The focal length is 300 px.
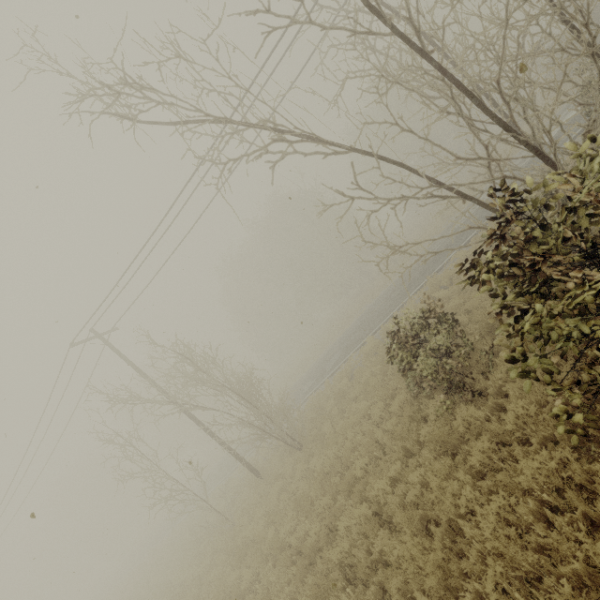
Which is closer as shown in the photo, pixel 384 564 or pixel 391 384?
pixel 384 564

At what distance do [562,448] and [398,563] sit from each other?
3483 mm

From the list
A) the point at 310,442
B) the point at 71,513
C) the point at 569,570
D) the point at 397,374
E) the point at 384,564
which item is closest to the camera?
the point at 569,570

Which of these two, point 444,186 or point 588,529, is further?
point 444,186

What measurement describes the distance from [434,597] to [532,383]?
435 cm

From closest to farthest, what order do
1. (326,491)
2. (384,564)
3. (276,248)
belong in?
(384,564) < (326,491) < (276,248)

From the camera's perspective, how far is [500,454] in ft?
18.6

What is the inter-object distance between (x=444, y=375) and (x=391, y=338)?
156cm

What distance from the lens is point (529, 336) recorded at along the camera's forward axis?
153 inches

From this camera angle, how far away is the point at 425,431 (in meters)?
7.52

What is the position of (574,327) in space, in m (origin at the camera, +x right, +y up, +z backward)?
(3.58, -0.36, -3.92)

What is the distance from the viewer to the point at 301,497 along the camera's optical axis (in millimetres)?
10109

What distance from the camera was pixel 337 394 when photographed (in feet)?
48.3

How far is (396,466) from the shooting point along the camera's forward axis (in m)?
7.54

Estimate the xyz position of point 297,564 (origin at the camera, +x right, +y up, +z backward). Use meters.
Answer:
(-0.06, -6.79, -7.69)

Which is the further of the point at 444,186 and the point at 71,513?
the point at 71,513

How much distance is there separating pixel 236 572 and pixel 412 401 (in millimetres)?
8670

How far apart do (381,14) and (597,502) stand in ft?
25.5
